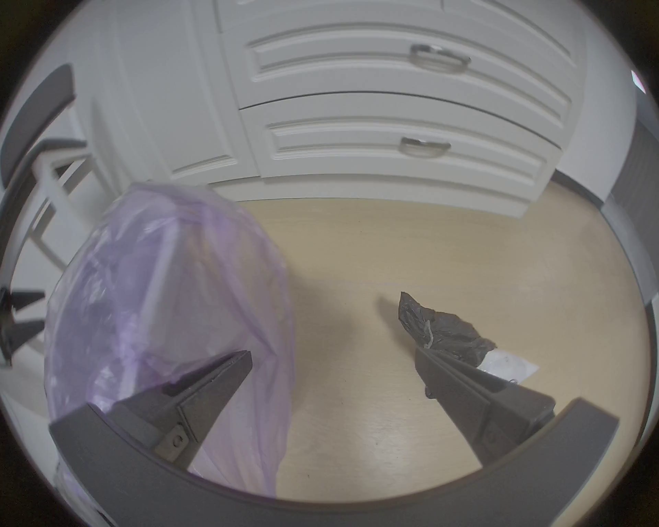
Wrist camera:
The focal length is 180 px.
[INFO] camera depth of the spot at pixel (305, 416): 20.5 centimetres
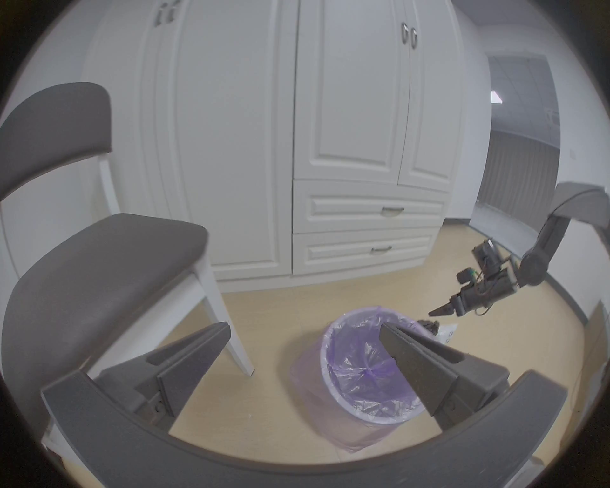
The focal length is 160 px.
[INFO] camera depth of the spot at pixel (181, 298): 16.3 centimetres
